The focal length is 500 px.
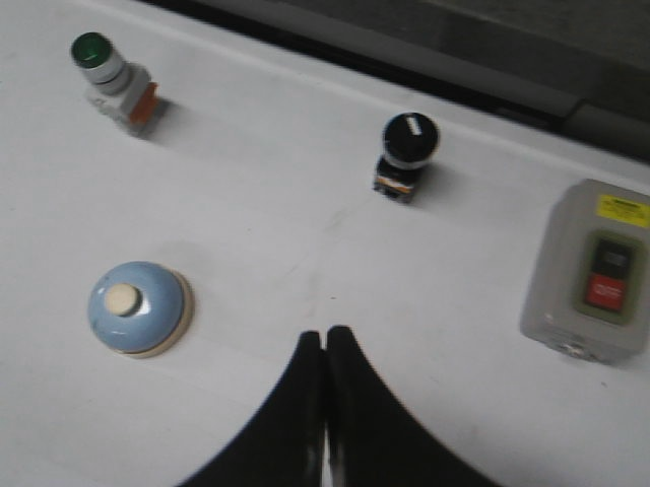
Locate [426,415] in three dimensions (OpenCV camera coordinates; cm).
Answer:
(6.0, 11.4, 31.1)

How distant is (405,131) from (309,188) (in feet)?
0.298

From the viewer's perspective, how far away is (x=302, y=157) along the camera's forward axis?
36.5 centimetres

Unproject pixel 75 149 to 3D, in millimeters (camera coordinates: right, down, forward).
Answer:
(-188, -62, 371)

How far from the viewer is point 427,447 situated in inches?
2.71

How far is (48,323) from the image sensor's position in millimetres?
333

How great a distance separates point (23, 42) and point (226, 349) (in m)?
0.300

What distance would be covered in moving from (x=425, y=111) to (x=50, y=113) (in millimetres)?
284

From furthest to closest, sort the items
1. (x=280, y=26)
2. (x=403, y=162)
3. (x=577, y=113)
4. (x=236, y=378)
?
1. (x=280, y=26)
2. (x=577, y=113)
3. (x=236, y=378)
4. (x=403, y=162)

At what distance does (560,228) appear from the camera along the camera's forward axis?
309 millimetres

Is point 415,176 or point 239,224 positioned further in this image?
point 239,224

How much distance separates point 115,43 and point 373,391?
0.402 m

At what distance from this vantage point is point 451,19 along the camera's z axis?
293 mm

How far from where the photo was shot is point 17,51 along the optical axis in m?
0.399

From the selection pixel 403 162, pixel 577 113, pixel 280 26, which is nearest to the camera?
pixel 403 162

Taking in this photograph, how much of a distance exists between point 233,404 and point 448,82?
0.272m

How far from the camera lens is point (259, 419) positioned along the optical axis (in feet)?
0.254

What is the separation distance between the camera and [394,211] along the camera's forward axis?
35.1 cm

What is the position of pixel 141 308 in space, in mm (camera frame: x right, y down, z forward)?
(-113, 46, 300)

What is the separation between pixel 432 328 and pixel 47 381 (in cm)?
25.0

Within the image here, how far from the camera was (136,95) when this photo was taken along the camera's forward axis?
1.129 feet

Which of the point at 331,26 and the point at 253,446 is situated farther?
the point at 331,26

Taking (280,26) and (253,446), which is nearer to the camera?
(253,446)
